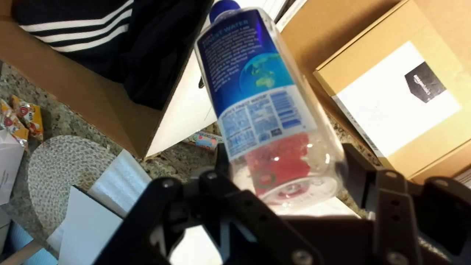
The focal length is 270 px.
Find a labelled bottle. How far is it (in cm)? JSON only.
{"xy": [283, 146], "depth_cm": 13.6}
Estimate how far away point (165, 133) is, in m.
0.339
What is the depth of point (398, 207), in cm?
9.4
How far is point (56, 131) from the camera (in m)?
0.589
